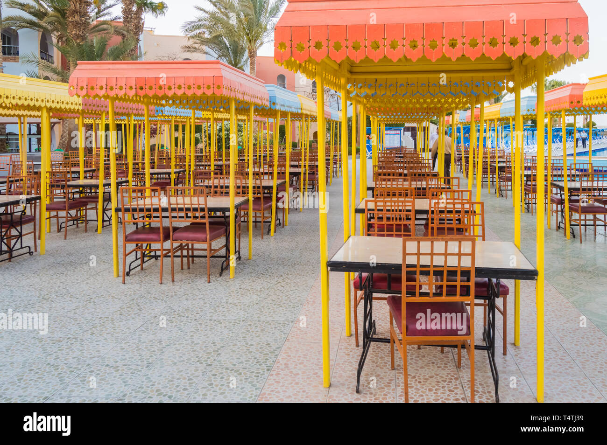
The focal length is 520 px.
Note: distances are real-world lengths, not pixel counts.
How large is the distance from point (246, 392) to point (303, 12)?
240 cm

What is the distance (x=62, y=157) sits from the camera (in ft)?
55.5

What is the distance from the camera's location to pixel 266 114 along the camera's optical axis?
1203 cm

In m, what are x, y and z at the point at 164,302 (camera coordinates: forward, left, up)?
(5.25, 1.42, -0.82)

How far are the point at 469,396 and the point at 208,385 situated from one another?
5.54 feet

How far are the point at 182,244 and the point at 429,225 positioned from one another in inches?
122

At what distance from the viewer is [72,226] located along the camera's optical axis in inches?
390

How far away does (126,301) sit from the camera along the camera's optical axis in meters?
5.29

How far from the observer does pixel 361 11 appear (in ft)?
9.96

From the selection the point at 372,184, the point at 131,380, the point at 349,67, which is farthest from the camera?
the point at 372,184

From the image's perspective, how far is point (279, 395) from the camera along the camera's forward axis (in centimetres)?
329

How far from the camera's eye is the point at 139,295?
5.53 metres

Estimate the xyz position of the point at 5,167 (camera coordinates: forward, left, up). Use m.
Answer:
(17.84, 10.33, 1.90)

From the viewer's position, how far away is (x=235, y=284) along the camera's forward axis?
19.5ft

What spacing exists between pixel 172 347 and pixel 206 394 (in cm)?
89

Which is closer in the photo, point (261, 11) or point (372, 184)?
point (372, 184)

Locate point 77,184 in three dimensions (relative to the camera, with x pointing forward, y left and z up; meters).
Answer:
(9.15, 4.01, 0.68)

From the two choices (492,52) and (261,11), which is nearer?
(492,52)

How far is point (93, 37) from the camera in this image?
25.5 meters

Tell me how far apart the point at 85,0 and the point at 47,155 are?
1168 centimetres

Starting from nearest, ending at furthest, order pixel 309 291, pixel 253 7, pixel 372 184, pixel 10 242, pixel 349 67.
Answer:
pixel 349 67 < pixel 309 291 < pixel 10 242 < pixel 372 184 < pixel 253 7

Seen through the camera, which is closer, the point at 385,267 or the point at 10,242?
the point at 385,267

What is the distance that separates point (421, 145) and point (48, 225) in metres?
19.6
